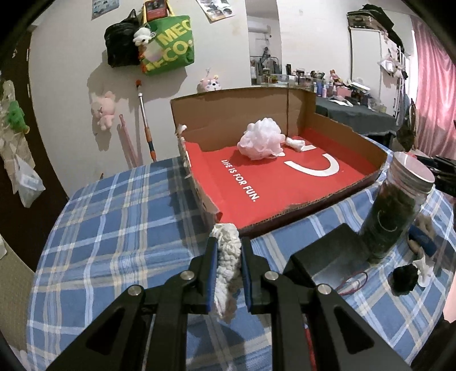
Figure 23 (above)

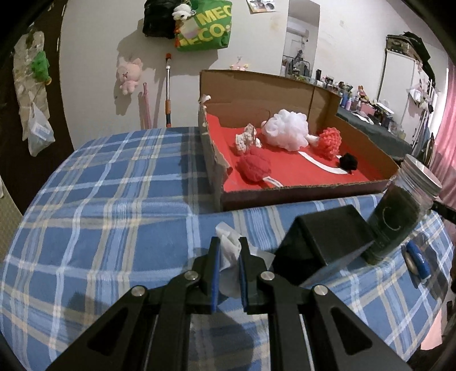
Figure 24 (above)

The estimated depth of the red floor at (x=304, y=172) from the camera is 27.0 cm.
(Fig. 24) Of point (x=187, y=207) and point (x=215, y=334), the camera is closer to point (x=215, y=334).
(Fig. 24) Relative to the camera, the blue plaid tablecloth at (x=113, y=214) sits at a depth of 17.2 cm.
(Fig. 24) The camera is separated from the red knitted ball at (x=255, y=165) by 22.4 cm.
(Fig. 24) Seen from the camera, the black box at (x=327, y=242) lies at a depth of 9.7 cm.
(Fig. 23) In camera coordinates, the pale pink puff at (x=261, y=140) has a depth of 29.9 cm.
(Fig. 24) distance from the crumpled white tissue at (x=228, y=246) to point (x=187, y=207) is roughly 9.1 cm
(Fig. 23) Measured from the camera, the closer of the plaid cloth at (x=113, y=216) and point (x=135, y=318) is point (x=135, y=318).
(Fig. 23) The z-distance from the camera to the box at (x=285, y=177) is 29.4 cm.
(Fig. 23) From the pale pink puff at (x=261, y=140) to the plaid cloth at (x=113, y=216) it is 29.1 cm.
